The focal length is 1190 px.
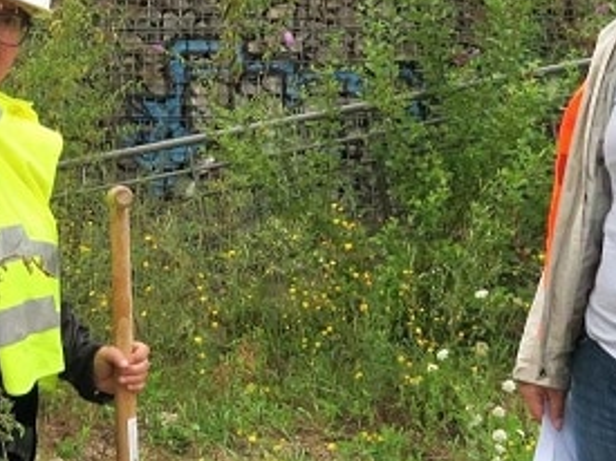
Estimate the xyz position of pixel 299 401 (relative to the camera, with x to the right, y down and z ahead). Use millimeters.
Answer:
(-38, 708, 4948)

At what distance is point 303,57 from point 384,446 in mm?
3278

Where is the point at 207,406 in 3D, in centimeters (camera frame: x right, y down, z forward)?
(-41, 71, 483)

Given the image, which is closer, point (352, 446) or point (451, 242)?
point (352, 446)

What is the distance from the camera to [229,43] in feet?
23.3

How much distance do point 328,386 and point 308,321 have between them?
417mm

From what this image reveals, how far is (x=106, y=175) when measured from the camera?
6.49 m

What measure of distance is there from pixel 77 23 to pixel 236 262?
1.68 m

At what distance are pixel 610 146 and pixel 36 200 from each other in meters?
1.01

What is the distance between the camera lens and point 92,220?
5.57 m

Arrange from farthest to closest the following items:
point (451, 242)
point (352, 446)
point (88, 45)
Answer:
point (88, 45) → point (451, 242) → point (352, 446)

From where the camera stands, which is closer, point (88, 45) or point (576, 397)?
point (576, 397)

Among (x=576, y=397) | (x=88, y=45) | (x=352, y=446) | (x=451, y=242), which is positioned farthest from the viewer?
(x=88, y=45)

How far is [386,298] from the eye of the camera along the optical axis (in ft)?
17.4

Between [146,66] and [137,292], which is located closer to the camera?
[137,292]

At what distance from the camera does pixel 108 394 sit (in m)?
2.36

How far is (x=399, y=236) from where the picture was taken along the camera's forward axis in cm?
563

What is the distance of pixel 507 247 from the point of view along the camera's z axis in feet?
17.9

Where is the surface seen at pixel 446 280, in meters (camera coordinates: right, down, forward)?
(0.63, 0.23, 5.47)

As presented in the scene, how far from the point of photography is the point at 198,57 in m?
7.28

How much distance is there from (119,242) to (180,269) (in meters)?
3.17

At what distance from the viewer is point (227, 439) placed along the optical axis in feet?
15.3

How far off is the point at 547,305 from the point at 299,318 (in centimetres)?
315
